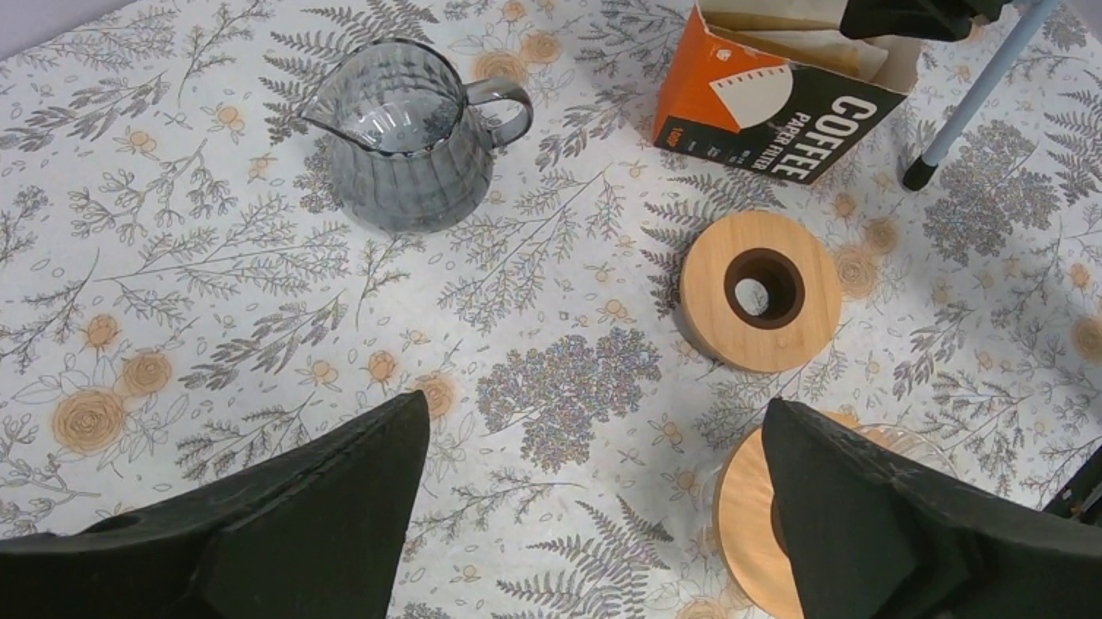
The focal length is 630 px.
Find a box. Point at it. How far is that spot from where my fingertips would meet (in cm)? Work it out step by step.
Where the fingertips would meet: pixel (595, 415), depth ≈ 14.9 cm
Box: pixel (763, 111), depth ≈ 42.5 cm
Forward = object depth − fingertip depth = 42.5 − 14.9 = 27.6 cm
Right of the fingertips ≈ 11.0 cm
Down from the fingertips ≈ -17.1 cm
Straight-line distance = √(forward² + right² + down²) = √(27.6² + 11.0² + (-17.1)²) = 34.3 cm
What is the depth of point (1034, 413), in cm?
49.8
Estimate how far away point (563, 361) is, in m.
0.441
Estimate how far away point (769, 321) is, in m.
0.446
